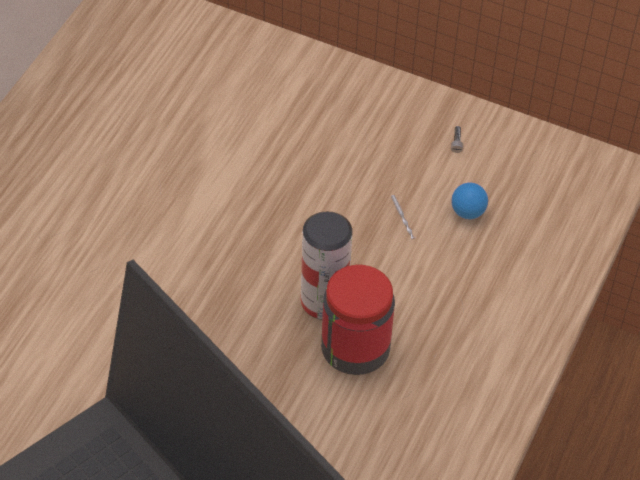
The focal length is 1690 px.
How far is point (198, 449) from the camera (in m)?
1.68
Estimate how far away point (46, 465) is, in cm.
174.2
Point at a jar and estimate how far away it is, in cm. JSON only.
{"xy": [357, 319], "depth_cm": 175.1}
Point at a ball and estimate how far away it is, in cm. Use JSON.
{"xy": [469, 200], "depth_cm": 194.0}
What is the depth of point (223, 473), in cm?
166.2
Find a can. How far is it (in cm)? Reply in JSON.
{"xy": [323, 256], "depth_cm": 178.3}
